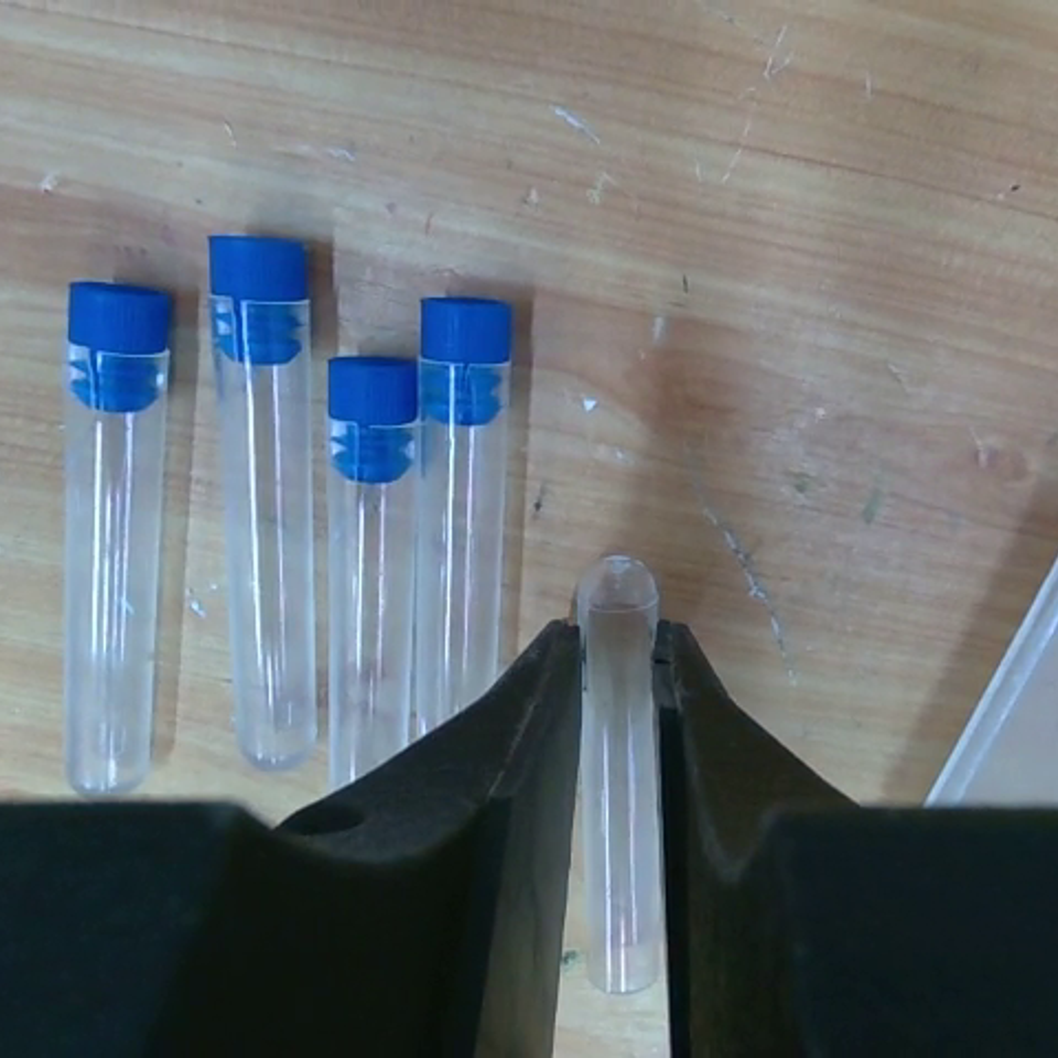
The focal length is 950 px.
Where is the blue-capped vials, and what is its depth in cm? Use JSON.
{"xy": [371, 508], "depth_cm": 14.4}
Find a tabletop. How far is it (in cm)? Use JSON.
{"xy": [966, 331], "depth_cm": 14.0}
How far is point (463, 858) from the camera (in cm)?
6.3
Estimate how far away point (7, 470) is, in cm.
14.8
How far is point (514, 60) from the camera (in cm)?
13.0
